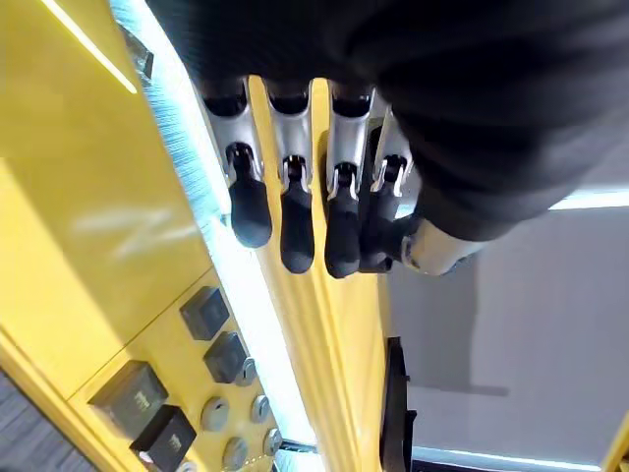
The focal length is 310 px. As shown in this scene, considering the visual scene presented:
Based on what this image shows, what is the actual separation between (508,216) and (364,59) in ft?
0.154

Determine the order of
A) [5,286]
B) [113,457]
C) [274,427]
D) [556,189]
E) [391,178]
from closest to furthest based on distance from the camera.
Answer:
[556,189] < [391,178] < [5,286] < [113,457] < [274,427]

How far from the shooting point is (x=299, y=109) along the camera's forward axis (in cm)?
11.1

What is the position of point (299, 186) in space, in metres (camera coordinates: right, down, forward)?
(-0.009, -0.030, 0.130)

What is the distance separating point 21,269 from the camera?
17.21 inches

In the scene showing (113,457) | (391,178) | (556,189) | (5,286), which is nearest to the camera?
(556,189)

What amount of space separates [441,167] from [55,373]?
2.039 ft

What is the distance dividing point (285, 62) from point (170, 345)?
0.714m

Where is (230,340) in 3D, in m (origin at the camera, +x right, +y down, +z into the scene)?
(-0.243, 0.229, 0.823)

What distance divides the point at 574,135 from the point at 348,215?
7.7 cm

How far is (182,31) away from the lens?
0.069m

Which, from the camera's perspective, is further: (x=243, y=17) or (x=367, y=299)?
(x=367, y=299)

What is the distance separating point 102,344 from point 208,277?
281 mm

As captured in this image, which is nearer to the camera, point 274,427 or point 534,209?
point 534,209

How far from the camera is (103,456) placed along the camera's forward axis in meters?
0.523

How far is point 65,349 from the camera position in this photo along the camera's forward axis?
0.480 metres

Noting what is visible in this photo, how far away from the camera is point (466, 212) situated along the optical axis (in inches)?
2.92

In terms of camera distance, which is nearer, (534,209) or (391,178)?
(534,209)

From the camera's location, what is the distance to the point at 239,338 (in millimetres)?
848

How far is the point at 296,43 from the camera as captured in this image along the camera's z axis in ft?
0.208

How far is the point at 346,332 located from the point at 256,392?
762 millimetres

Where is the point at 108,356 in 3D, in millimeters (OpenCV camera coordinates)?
(-372, 177, 538)

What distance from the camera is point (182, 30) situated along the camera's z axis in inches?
2.69
